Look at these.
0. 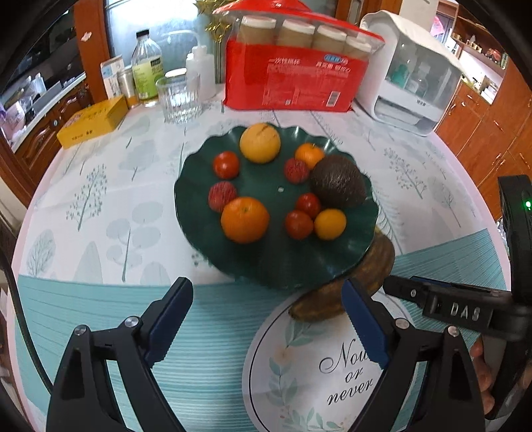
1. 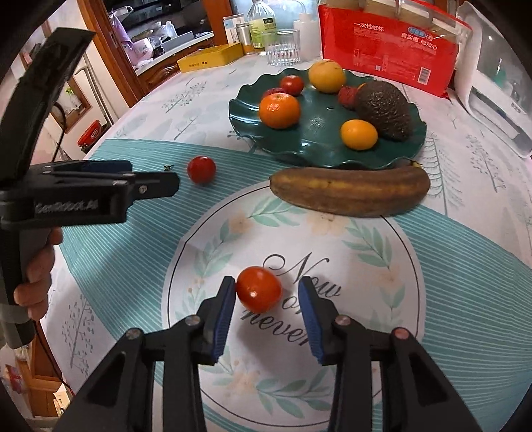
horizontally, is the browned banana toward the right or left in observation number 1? right
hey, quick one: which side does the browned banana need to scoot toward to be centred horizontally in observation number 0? left
